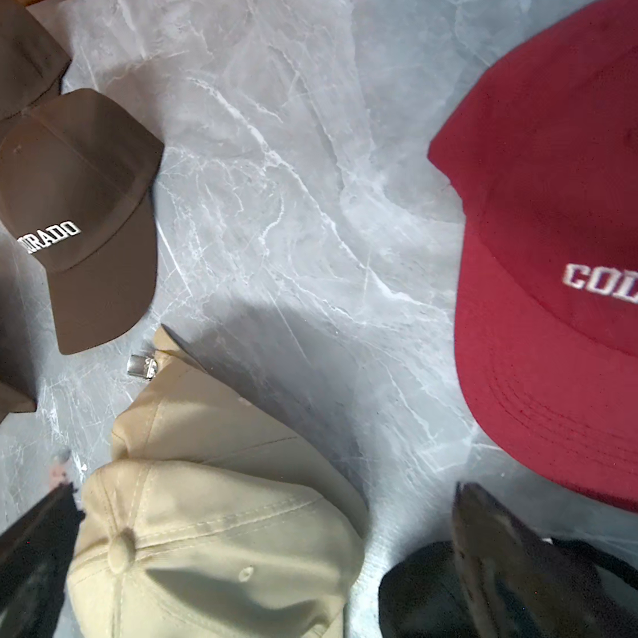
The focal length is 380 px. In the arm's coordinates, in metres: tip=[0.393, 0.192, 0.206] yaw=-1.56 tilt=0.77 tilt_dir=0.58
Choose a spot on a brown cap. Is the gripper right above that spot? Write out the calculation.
Brown cap: at (73, 169)
Where the gripper would land: (395, 411)
Offset right in the picture ≈ -0.236 m
Offset up in the picture ≈ 0.177 m
Picture right, in the arm's axes = (cos(yaw), sin(yaw)) = (cos(-1.56), sin(-1.56)) = (0.011, -1.000)
Picture up, in the arm's axes = (-sin(yaw), cos(yaw)) = (1.000, 0.011)
Move = offset right · picture right + offset up · picture up = -0.236 · (0.011, -1.000) + 0.177 · (1.000, 0.011) = (0.174, 0.238) m
Goal = tip + move = (0.393, 0.192) + (0.174, 0.238) = (0.567, 0.430) m
Length of the move = √(0.174² + 0.238²) = 0.295 m
Lined up (within 0.02 m)? 0.295 ≥ 0.02, so no
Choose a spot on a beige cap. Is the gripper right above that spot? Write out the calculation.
Beige cap: at (222, 546)
Where the gripper would land: (395, 411)
Offset right in the picture ≈ -0.067 m
Offset up in the picture ≈ -0.052 m
Picture right, in the arm's axes = (cos(yaw), sin(yaw)) = (cos(-1.56), sin(-1.56)) = (0.011, -1.000)
Picture up, in the arm's axes = (-sin(yaw), cos(yaw)) = (1.000, 0.011)
Move = offset right · picture right + offset up · picture up = -0.067 · (0.011, -1.000) + (-0.052) · (1.000, 0.011) = (-0.053, 0.066) m
Goal = tip + move = (0.393, 0.192) + (-0.053, 0.066) = (0.340, 0.258) m
Length of the move = √((-0.053)² + 0.066²) = 0.085 m
Lined up (within 0.02 m)? 0.085 ≥ 0.02, so no
